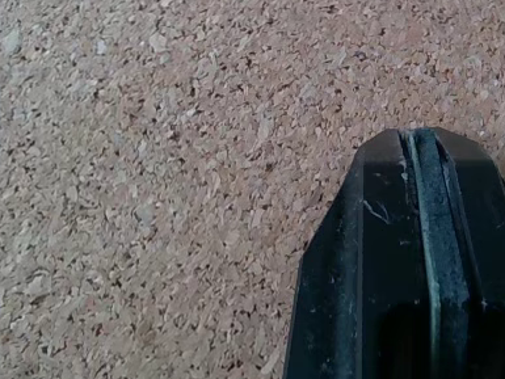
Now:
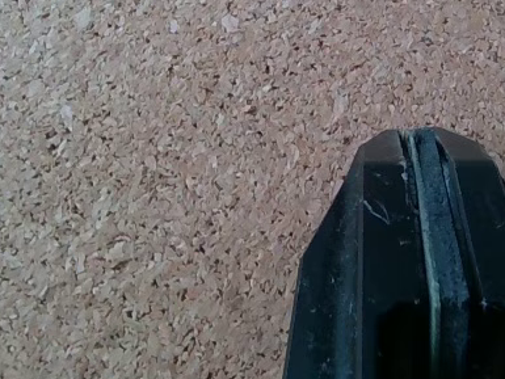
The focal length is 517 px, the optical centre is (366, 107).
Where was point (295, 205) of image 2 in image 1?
[213, 236]
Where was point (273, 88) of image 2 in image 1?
[198, 112]
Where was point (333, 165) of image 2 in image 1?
[254, 194]
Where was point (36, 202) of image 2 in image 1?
out of view
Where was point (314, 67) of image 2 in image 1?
[241, 88]
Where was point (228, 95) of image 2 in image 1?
[152, 120]
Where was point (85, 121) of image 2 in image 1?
[10, 151]
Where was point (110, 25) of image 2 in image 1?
[38, 48]
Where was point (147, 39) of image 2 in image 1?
[74, 63]
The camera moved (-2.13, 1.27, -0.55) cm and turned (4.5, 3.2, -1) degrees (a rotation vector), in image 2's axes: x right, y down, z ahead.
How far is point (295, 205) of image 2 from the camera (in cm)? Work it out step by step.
Match in image 1: (213, 236)
Lens distortion: small
With the camera's turn undone = (213, 236) rotated by (-4.5, -3.2, 1) degrees = (174, 280)
Shift in x = 174 − 295 = -121 px
Pixels from centre = 174 − 366 = -192 px
Depth = (focal length × move right − pixels from centre × move ahead) / shift = (517 × (-2.13) − (-192) × (-0.55)) / (-121) = (-1101.21 − 105.6) / (-121) = -1206.81 / (-121) = 10.0 cm
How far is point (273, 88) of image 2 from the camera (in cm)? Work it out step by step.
Match in image 1: (198, 112)
Lens distortion: small
With the camera's turn undone = (198, 112) rotated by (-4.5, -3.2, 1) degrees = (164, 150)
Shift in x = 164 − 273 = -109 px
Pixels from centre = 164 − 366 = -202 px
Depth = (focal length × move right − pixels from centre × move ahead) / shift = (517 × (-2.13) − (-202) × (-0.55)) / (-109) = (-1101.21 − 111.1) / (-109) = -1212.31 / (-109) = 11.1 cm
